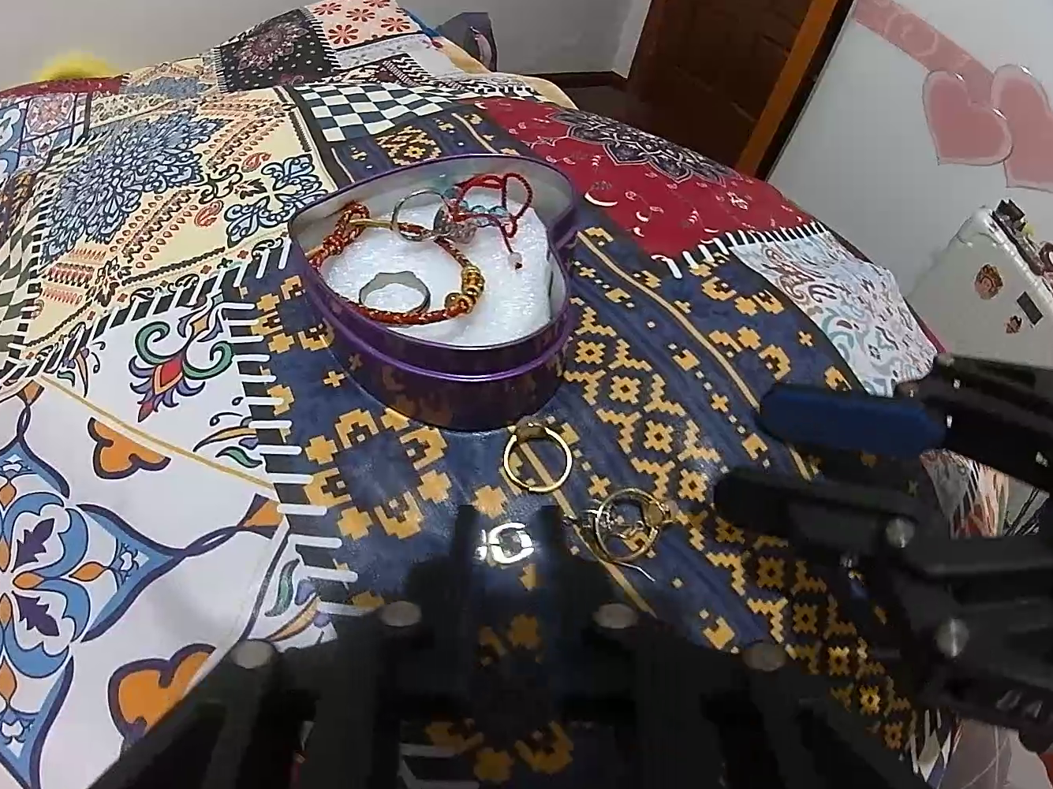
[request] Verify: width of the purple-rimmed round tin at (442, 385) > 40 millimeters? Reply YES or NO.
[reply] YES
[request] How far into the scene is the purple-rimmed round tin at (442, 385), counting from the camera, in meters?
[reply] 0.125 meters
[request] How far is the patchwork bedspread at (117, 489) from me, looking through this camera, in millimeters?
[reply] 112 millimeters
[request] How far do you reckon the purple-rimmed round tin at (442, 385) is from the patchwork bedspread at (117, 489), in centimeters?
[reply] 10.9 centimeters
